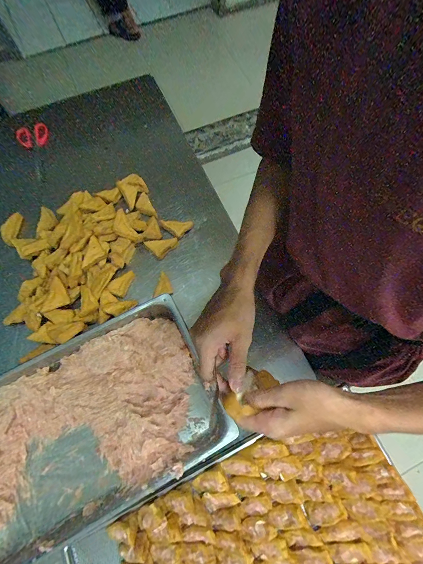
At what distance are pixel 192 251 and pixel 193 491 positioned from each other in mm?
525

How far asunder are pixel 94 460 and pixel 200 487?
22.8 centimetres

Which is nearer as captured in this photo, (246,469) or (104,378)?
(246,469)

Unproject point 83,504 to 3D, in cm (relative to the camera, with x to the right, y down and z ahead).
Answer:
(-24.9, 43.3, 51.8)

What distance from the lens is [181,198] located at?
0.768 metres

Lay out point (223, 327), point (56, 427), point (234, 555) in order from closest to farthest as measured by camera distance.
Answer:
point (223, 327), point (234, 555), point (56, 427)

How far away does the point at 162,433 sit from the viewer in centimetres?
54.3

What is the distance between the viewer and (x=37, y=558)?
45.3cm

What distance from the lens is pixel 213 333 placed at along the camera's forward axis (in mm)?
342

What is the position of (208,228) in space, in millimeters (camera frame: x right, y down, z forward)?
(-9, -150, 743)

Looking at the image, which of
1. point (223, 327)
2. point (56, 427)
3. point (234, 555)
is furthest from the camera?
point (56, 427)

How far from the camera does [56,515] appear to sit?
51.7cm

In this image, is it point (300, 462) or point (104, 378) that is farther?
point (104, 378)

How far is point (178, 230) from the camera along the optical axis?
0.705 metres

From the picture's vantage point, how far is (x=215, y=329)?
1.124 feet

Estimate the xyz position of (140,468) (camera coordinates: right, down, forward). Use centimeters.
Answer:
(-13.8, 36.2, 51.6)

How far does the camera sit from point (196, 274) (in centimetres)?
68.6

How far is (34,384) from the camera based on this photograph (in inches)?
22.58

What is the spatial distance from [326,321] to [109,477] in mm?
522

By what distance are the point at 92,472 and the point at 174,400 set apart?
21.3cm

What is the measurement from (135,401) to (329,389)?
41.0 centimetres

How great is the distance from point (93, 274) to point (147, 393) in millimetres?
301
